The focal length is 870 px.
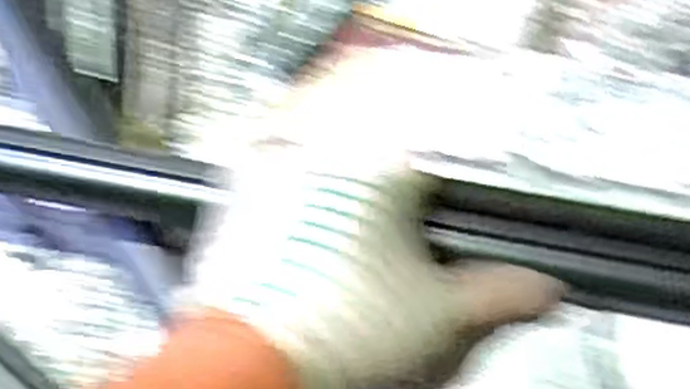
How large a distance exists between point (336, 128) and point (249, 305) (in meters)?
0.221

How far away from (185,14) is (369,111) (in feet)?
0.464

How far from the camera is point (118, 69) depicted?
1.852ft

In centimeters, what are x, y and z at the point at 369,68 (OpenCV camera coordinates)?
(1.6, -8.0, 54.9)

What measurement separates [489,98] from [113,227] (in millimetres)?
231

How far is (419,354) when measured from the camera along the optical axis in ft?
1.150

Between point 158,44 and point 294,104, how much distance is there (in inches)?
3.84

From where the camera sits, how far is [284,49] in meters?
0.558

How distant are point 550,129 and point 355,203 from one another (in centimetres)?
19.7

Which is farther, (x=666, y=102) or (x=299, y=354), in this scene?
(x=666, y=102)

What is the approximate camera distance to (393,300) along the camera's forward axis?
1.131ft

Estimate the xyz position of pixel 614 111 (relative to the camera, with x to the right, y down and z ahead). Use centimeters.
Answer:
(16.1, -5.0, 50.8)

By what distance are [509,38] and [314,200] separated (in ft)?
0.785

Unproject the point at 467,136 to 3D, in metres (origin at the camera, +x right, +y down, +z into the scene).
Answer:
(0.073, -0.034, 0.508)

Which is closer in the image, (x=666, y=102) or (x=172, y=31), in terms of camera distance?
(x=666, y=102)

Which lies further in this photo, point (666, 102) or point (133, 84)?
point (133, 84)

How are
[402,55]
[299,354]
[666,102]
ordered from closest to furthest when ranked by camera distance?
[299,354] < [666,102] < [402,55]

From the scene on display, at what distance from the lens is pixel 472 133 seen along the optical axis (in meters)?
0.509

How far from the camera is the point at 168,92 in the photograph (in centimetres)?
56.4

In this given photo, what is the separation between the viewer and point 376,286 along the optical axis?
0.345 meters

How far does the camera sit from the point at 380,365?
0.342 m

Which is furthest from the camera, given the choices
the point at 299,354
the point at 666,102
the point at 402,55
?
the point at 402,55

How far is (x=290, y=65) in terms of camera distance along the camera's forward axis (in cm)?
55.8
